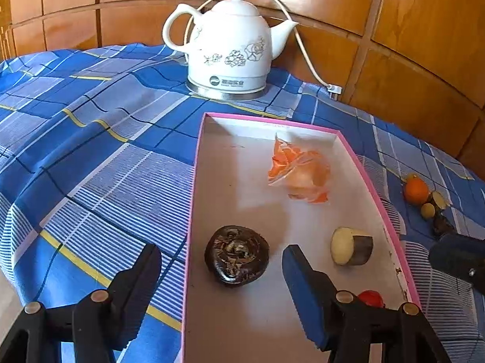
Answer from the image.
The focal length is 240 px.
[request] If you flipped this picture across its vertical axis, on which side of the red tomato seen at (370, 298) would the dark brown rough fruit seen at (237, 253) be: left or right?
A. right B. left
[reply] A
[request] Suppose someone at the camera is told the white kettle is rightward of the red tomato seen at (370, 298). Were they told the truth?
A. no B. yes
[reply] A
